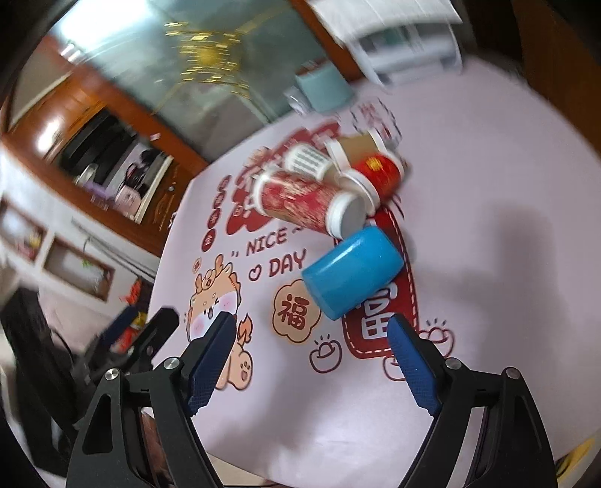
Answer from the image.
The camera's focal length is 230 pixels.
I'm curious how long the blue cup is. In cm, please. 10.6
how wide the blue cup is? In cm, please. 6.9
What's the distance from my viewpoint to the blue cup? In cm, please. 23.9
